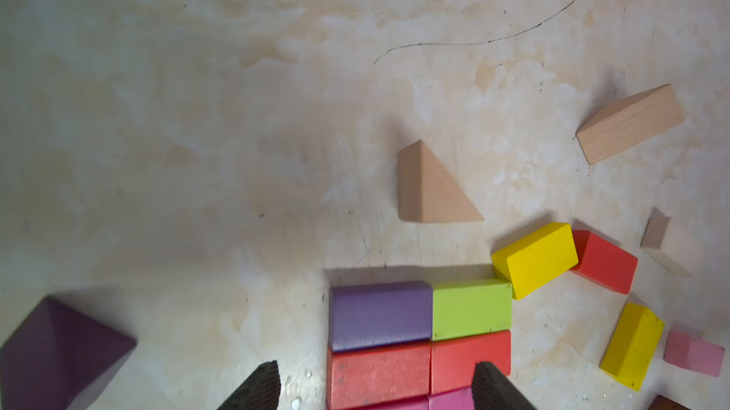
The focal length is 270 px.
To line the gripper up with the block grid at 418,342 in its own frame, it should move 29 millimeters right and 46 millimeters down.
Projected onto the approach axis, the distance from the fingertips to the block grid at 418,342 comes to 55 millimeters.
